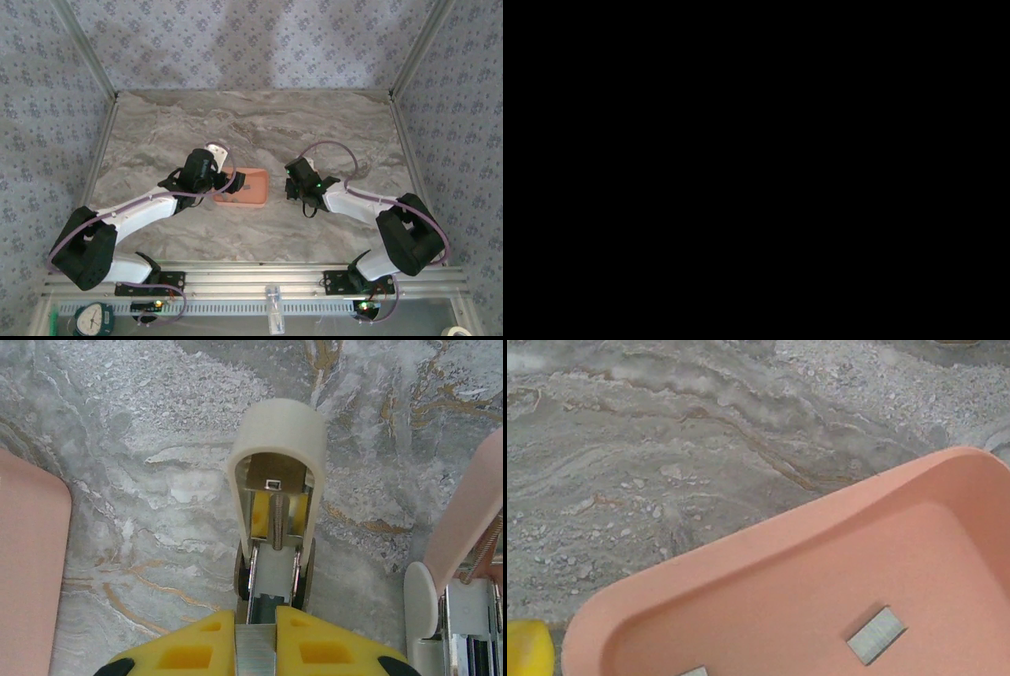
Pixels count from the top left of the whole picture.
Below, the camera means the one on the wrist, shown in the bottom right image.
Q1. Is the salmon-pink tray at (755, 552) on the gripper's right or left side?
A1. left

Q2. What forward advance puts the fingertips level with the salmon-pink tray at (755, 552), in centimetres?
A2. 9 centimetres

